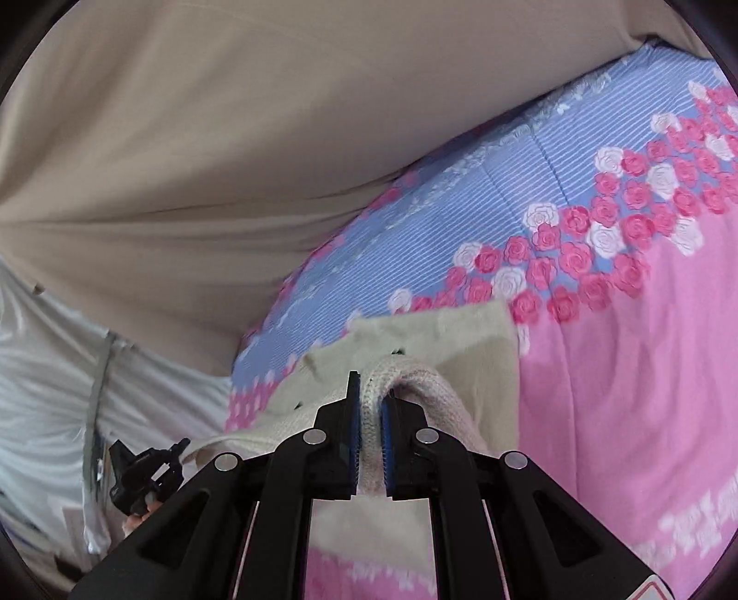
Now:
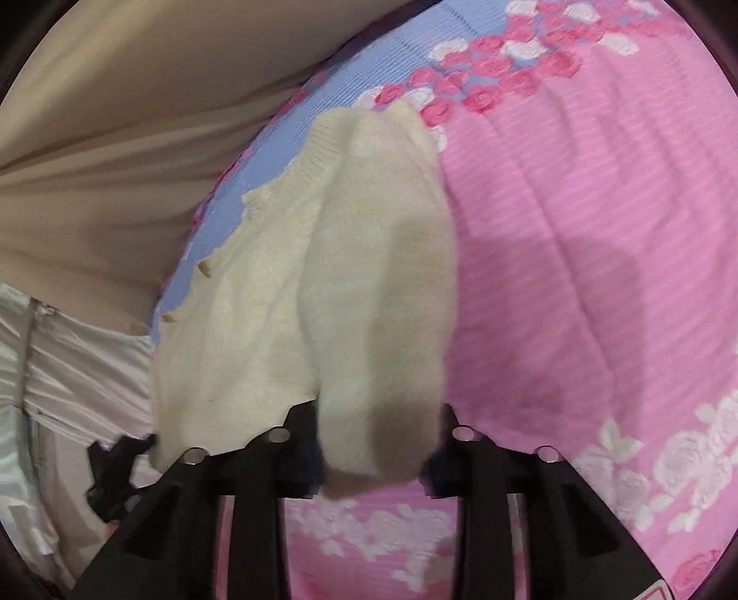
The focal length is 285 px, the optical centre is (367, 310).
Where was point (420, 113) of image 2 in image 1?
[512, 306]
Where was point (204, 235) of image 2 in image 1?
[301, 317]
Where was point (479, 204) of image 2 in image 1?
[539, 412]
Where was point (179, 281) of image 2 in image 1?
[271, 347]
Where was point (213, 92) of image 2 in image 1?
[308, 187]
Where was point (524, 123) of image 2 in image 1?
[587, 346]
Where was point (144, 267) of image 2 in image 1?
[231, 319]
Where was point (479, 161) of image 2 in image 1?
[547, 375]
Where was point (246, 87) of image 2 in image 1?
[341, 184]
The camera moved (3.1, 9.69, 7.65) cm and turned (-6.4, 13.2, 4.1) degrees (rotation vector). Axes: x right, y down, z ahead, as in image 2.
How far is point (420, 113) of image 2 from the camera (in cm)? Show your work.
Match in image 1: (512, 306)
Lens distortion: too large to triangulate
Depth by eye ≈ 15.9 cm
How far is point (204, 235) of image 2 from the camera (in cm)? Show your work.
Match in image 1: (301, 317)
Lens distortion: too large to triangulate
Depth by eye ≈ 41.4 cm
